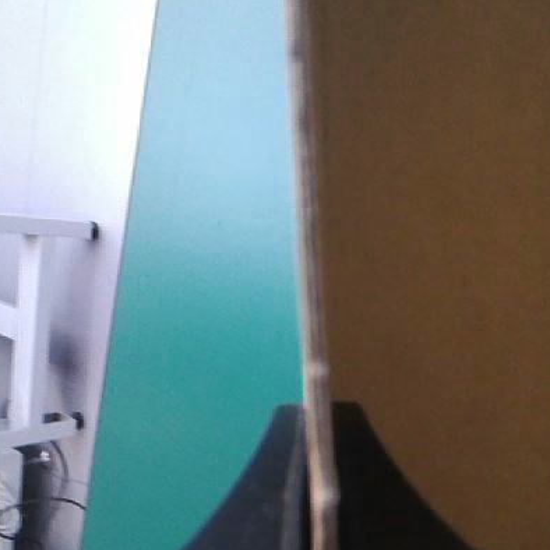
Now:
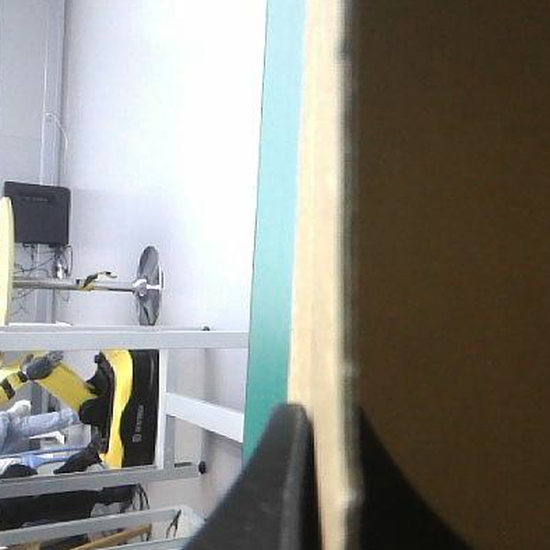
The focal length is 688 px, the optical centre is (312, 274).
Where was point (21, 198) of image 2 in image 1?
out of view
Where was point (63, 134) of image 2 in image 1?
out of view
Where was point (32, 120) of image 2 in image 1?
out of view
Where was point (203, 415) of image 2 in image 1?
out of view
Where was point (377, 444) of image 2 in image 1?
on the gripper
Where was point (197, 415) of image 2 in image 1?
out of view
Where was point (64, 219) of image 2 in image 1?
out of view
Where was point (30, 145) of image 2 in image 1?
out of view
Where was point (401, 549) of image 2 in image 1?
on the gripper
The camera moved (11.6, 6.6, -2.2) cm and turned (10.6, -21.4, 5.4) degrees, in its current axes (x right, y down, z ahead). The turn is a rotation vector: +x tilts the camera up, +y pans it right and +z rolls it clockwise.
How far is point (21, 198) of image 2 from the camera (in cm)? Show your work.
Match in image 1: out of view, so can't triangulate
Depth ≈ 400.3 cm
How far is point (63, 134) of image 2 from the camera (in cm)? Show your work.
Match in image 1: out of view, so can't triangulate
Depth ≈ 437.6 cm
